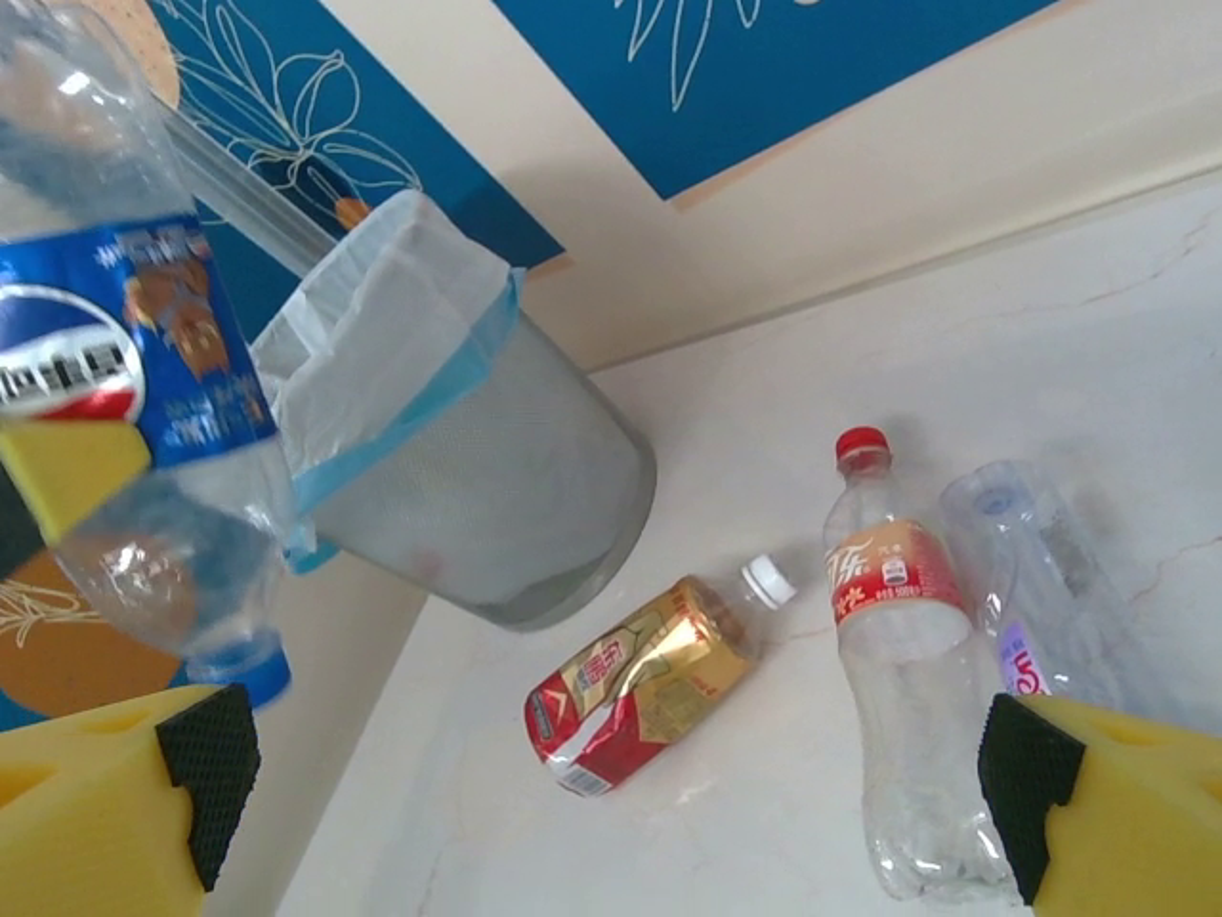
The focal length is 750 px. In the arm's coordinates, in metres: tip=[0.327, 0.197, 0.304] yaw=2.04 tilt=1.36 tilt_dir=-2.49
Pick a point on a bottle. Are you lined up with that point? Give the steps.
Bottle: at (909, 654)
Spot straight below the gripper: below the image
Gap right in the image ~ -0.034 m
Gap up in the image ~ 0.147 m
Image right, in the arm's axes = (cos(yaw), sin(yaw)) = (cos(2.04), sin(2.04)) = (-0.452, 0.892)
Image up, in the arm's axes = (-sin(yaw), cos(yaw)) = (-0.892, -0.452)
Move = gap right * image right + gap up * image up = -0.034 * (-0.452, 0.892) + 0.147 * (-0.892, -0.452) = (-0.116, -0.097) m
New position = tip + move = (0.327, 0.197) + (-0.116, -0.097) = (0.211, 0.100) m
Length of the move = sqrt((-0.116)**2 + (-0.097)**2) = 0.151 m
Lined up (within 0.02 m)? 0.151 >= 0.02, so no
